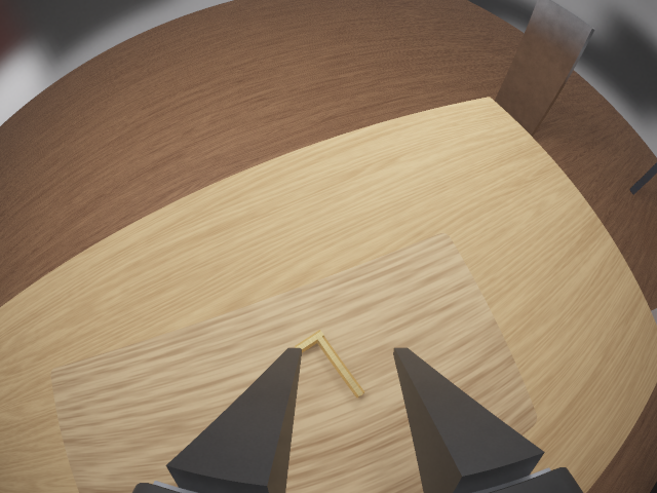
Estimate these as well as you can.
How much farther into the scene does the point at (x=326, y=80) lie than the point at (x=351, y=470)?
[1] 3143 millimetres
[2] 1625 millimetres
2
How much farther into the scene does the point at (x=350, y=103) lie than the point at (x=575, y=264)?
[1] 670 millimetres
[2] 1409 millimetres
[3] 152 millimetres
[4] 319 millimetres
2
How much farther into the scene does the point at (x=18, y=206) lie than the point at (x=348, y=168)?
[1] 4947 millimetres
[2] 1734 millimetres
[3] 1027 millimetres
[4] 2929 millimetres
3
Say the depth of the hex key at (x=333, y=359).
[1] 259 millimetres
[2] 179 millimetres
1
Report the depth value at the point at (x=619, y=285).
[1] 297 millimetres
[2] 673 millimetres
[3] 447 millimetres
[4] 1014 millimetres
1
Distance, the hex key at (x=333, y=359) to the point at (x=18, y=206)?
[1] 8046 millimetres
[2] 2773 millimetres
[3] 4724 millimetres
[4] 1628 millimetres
2
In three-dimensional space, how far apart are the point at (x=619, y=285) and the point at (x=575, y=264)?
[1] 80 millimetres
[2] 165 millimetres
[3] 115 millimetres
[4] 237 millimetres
3
